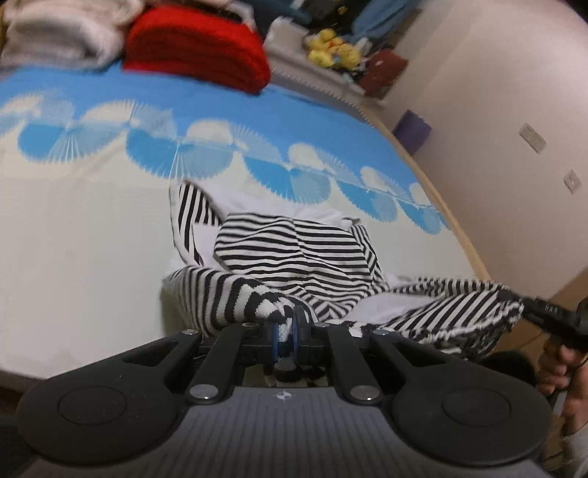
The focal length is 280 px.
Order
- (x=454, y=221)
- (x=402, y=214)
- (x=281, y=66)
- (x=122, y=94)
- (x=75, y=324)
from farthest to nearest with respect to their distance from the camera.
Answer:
(x=281, y=66) > (x=454, y=221) > (x=402, y=214) > (x=122, y=94) > (x=75, y=324)

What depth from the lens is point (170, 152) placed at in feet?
1.810

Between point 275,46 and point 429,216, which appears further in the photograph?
point 275,46

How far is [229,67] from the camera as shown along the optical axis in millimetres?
830

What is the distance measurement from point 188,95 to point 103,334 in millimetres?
776

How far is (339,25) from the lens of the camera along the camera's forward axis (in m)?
1.721

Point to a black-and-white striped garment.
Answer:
(294, 253)

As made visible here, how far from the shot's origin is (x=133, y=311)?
32.3 centimetres

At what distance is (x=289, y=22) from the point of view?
5.702 ft

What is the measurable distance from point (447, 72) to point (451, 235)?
1.251 metres

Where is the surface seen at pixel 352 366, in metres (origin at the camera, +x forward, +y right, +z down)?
(0.072, 0.019, 0.035)

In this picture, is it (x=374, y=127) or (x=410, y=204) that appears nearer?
(x=410, y=204)

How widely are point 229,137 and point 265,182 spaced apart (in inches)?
7.35

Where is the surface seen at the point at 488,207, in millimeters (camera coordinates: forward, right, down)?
(1197, 1112, -210)

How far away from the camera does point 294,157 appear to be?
0.795 m

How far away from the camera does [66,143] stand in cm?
41.3

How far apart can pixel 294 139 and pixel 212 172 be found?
1.297 feet

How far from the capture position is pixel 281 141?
821 millimetres
